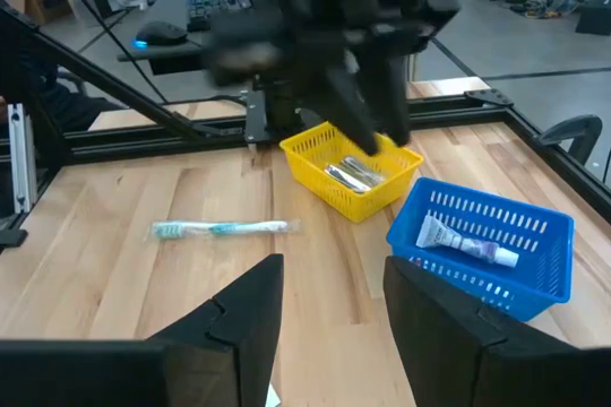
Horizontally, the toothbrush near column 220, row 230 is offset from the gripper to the left.
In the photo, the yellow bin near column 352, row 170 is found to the right of the gripper.
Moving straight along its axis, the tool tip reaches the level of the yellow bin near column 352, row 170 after 39 centimeters.
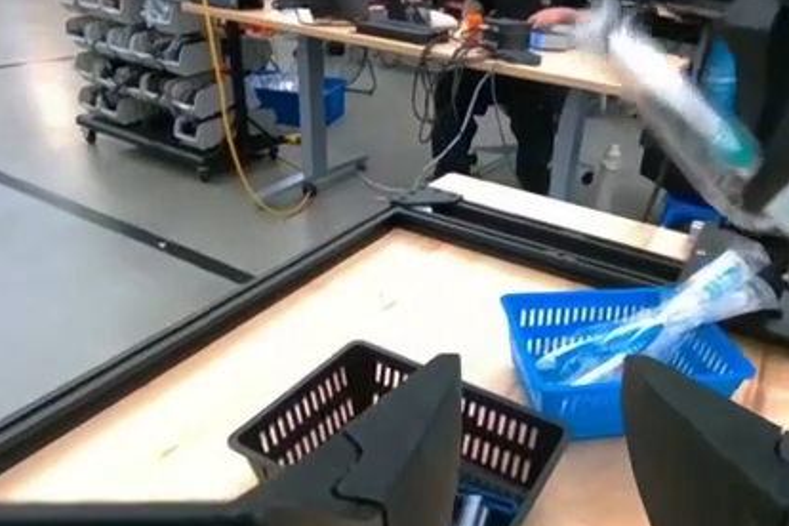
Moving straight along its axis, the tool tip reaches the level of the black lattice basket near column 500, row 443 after 22 centimeters.
